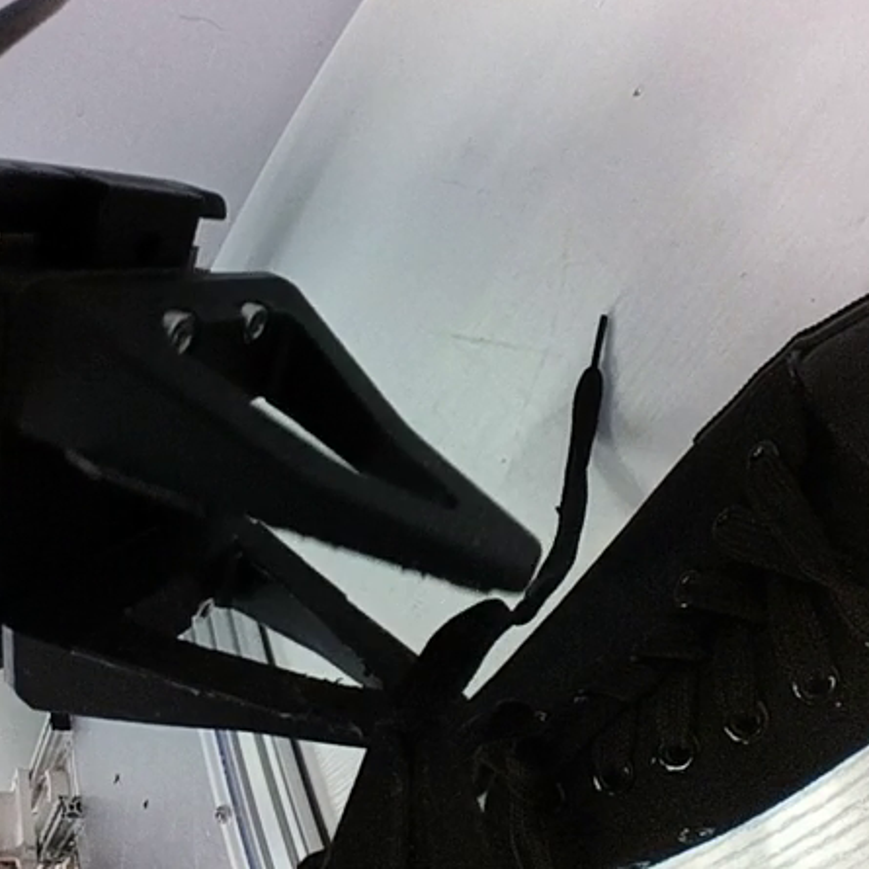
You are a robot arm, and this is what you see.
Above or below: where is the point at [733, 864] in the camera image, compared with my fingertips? Below.
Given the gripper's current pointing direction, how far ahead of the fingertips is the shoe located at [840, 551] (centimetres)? 2.4 centimetres.
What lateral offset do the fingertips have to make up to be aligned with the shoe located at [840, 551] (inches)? 3.1 inches right.
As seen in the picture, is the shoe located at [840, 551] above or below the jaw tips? Above.
